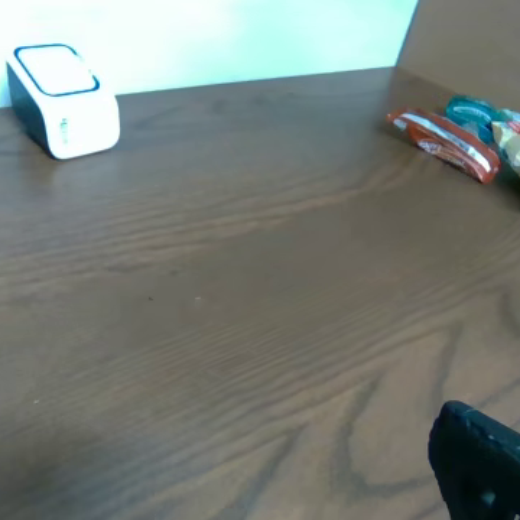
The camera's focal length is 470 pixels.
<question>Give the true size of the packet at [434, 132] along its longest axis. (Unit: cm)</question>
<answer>15.7 centimeters</answer>
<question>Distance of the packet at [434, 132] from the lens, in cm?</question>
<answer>62.2 centimeters</answer>
